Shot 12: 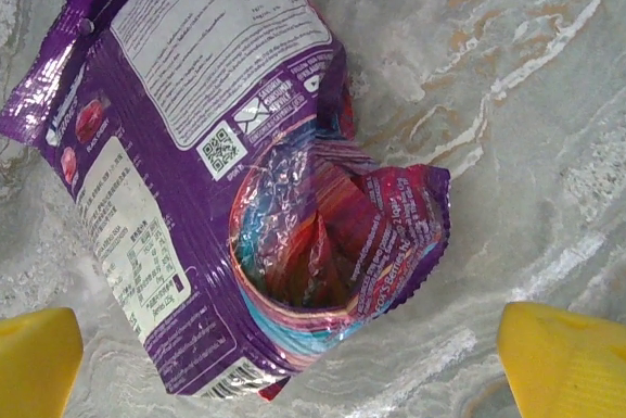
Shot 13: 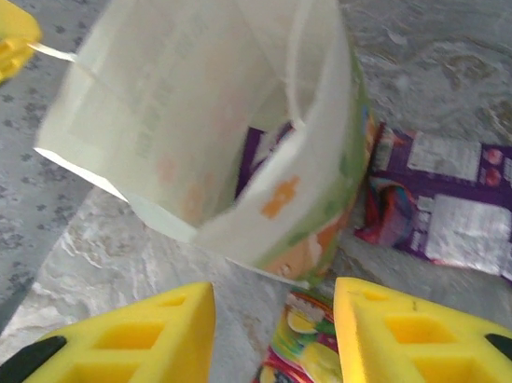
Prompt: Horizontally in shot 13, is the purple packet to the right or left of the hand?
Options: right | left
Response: right

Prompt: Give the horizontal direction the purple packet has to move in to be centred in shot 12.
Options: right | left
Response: right

